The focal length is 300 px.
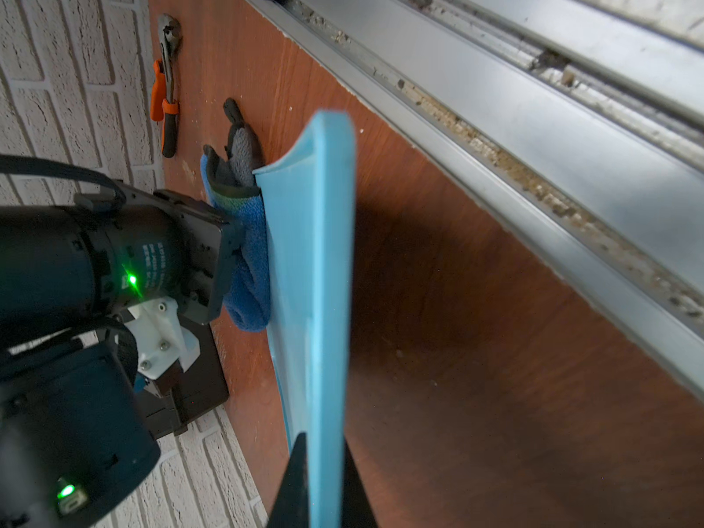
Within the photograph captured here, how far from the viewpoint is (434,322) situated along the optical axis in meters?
0.162

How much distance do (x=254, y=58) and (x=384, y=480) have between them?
33.2 cm

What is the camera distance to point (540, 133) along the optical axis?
0.113 metres

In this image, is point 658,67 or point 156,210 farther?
point 156,210

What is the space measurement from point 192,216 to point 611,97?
0.675ft

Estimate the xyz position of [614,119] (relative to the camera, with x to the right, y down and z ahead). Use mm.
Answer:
(79, -41, 100)

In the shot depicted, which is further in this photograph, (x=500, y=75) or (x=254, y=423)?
(x=254, y=423)

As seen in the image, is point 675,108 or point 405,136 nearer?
point 675,108

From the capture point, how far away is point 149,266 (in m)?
0.169

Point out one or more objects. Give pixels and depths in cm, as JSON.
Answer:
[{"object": "bunched blue cloth", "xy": [250, 284], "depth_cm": 23.2}, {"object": "grey glove", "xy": [241, 142], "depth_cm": 25.6}]

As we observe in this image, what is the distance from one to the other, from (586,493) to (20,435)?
228 mm

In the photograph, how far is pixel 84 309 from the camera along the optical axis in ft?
0.452

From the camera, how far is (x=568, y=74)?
0.106 metres

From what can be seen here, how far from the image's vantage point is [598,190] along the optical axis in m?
0.105

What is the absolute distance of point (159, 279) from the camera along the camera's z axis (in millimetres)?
180

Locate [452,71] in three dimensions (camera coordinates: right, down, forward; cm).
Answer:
(4.1, -7.4, 13.0)

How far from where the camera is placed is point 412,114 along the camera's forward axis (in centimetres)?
14.6

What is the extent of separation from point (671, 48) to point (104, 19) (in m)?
0.643
